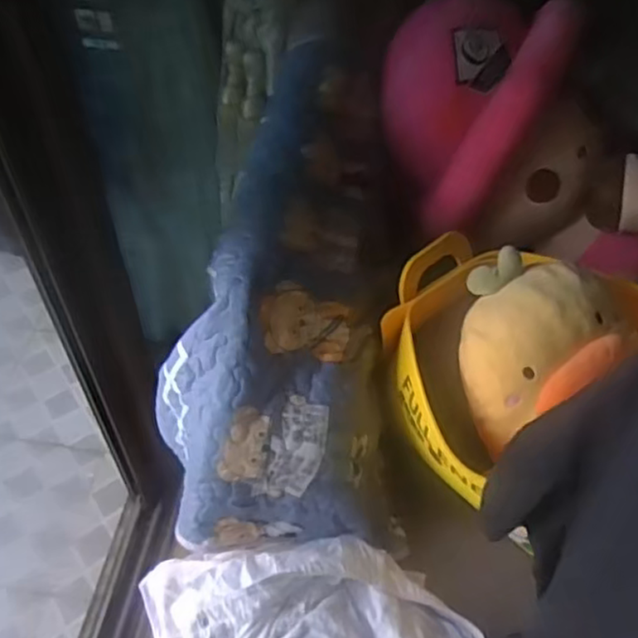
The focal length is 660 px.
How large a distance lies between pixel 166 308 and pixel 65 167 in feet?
2.799

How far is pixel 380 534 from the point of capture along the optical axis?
92.9 cm

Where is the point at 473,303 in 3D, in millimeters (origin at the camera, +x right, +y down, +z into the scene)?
(204, -20, 876)

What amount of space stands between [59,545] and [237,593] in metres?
0.683

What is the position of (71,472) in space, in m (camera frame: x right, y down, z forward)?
(-0.527, 0.328, 1.416)

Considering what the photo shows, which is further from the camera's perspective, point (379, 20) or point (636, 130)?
point (379, 20)

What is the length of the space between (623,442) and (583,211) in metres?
0.767

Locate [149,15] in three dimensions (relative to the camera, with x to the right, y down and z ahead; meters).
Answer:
(-0.326, -0.585, 1.279)

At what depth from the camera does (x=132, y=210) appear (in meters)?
1.504

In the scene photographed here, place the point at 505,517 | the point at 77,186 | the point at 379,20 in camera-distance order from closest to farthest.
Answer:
1. the point at 505,517
2. the point at 77,186
3. the point at 379,20

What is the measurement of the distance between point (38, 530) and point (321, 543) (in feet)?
2.471

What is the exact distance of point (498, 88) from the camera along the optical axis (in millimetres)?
1038

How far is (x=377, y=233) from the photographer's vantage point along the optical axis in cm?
105.6

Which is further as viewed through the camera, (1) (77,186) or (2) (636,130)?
(2) (636,130)

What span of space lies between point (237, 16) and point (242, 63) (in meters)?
0.078

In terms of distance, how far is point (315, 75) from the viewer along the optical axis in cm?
103.9

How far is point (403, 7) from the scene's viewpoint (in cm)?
125.8

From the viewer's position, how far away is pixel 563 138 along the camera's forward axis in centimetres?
107.2

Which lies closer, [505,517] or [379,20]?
[505,517]

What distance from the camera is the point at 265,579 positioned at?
0.800 metres

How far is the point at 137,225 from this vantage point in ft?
4.989

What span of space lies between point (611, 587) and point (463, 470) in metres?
0.388

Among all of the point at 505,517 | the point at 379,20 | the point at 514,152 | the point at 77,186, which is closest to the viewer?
the point at 505,517
